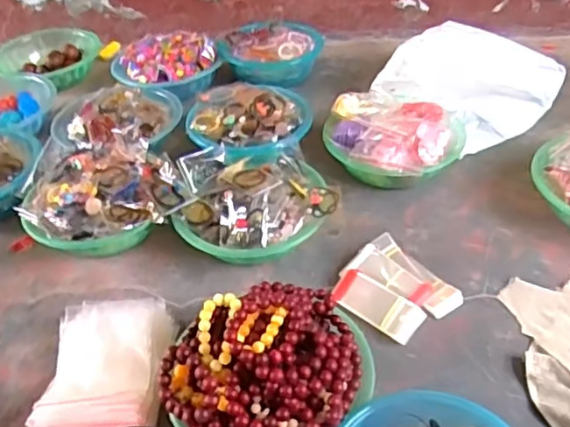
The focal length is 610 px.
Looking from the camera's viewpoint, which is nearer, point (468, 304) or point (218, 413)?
point (218, 413)

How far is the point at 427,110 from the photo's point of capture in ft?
3.47

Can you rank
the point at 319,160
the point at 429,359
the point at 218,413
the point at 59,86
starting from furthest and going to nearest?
the point at 59,86 > the point at 319,160 > the point at 429,359 > the point at 218,413

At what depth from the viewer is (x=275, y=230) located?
886 millimetres

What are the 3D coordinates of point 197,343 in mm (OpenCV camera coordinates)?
(-98, 145, 678)

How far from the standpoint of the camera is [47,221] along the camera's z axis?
2.942 feet

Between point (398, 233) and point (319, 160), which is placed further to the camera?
point (319, 160)

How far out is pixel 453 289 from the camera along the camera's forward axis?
0.85m

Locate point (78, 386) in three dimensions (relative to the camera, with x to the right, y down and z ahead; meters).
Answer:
(-0.252, 0.211, 0.741)

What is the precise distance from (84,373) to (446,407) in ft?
1.44

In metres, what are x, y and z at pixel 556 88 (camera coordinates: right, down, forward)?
(0.541, -0.249, 1.212)

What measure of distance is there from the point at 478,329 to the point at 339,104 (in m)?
0.46

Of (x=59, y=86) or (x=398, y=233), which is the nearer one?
(x=398, y=233)

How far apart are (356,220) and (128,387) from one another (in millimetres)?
439

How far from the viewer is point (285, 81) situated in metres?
1.31

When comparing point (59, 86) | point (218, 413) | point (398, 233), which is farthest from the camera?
point (59, 86)

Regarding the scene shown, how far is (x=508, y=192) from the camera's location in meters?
1.05

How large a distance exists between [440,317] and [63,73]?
966mm

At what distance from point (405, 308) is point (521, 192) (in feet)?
1.27

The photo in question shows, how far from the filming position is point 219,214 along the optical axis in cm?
91.9

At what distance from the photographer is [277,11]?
145.3 cm

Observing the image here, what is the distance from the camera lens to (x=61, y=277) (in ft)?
3.08

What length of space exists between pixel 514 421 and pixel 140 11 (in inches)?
48.02
